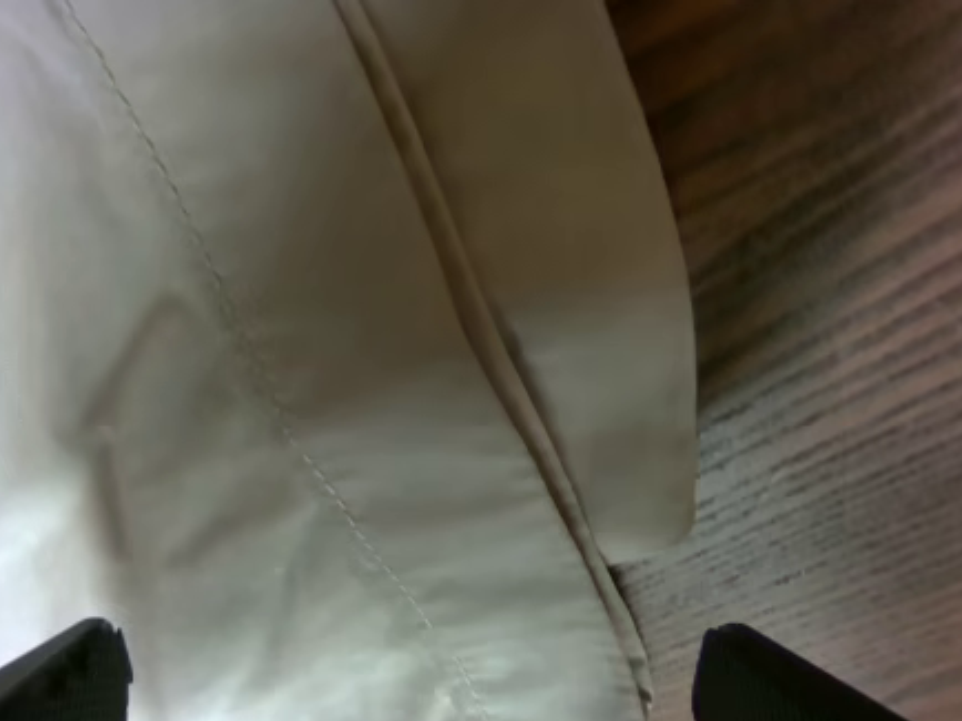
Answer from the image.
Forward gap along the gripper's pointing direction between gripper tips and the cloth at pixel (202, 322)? 2.8 cm
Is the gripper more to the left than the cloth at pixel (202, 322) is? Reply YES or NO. NO
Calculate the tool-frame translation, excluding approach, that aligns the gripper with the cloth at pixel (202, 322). 3.0 cm to the left and 3.7 cm up
